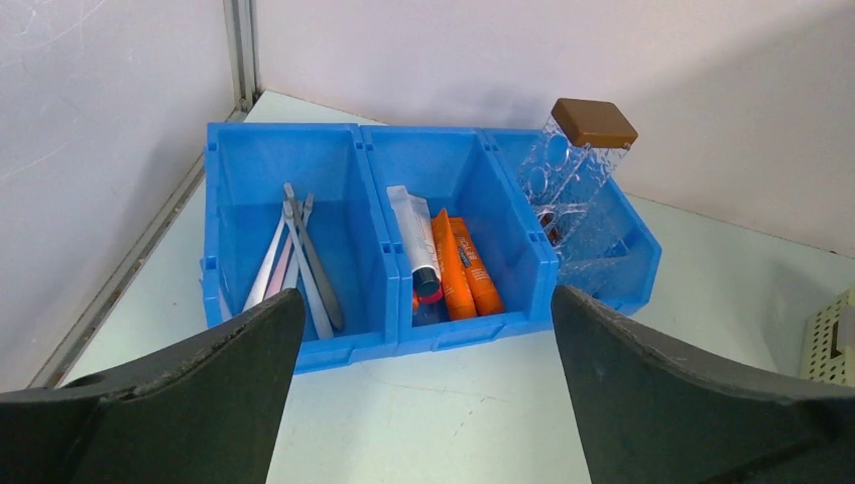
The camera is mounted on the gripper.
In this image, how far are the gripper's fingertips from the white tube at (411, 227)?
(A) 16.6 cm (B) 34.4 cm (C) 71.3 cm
(B) 34.4 cm
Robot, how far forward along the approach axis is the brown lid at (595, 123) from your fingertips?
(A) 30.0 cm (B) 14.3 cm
(A) 30.0 cm
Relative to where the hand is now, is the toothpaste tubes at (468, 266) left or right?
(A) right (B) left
(A) right
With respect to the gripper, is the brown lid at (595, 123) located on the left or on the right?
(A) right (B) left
(A) right
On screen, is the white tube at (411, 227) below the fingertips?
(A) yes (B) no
(B) no
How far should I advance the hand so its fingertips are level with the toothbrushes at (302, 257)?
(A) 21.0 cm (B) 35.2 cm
(A) 21.0 cm
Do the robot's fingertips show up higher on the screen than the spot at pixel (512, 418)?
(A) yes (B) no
(A) yes
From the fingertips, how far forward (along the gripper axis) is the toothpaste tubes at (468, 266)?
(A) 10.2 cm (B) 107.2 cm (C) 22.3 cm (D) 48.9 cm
(C) 22.3 cm
